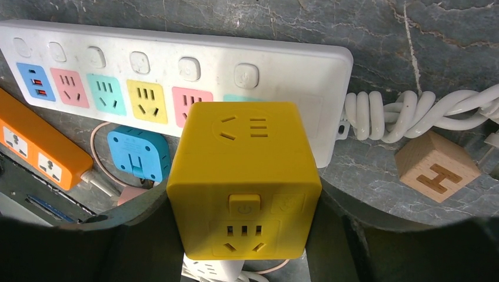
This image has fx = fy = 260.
- Would the yellow cube adapter at column 243, row 187 go between two walls 3 inches apart?
- yep
- What's the camera depth reading for the yellow cube adapter at column 243, row 187 (inches)?
- 3.7 inches
- Give the depth of the white power strip at column 125, row 76 relative to the camera. I need it in inches.
- 7.7 inches
- Depth of the orange power strip at column 30, row 136 from the viewer (inches)?
- 11.5 inches
